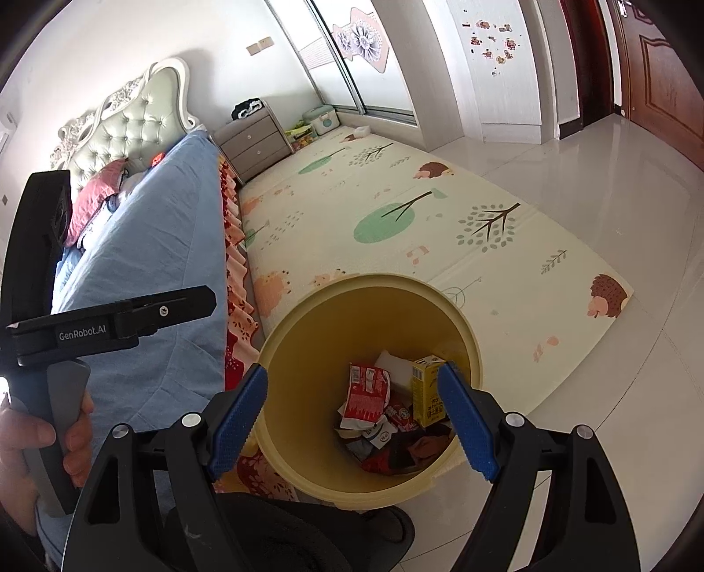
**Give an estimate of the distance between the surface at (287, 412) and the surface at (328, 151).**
145.5 cm

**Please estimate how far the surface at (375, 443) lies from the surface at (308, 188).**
110.0 cm

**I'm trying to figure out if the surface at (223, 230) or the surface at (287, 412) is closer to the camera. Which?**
the surface at (287, 412)

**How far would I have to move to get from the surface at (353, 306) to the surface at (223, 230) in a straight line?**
59.8 cm

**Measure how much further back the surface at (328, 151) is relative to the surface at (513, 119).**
61.9 cm

